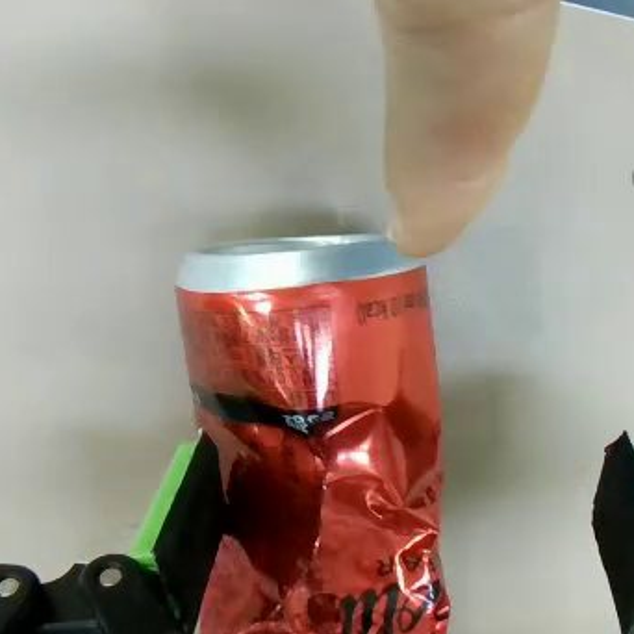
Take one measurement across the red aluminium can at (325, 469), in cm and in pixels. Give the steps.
Physical size ≈ 4.6 cm
Edges: (222, 476), (441, 462)
Apparent size = √((441 - 222)² + (476 - 462)²) = 219 px
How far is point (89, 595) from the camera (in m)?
0.089
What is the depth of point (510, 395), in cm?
17.4
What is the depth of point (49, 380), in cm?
15.3
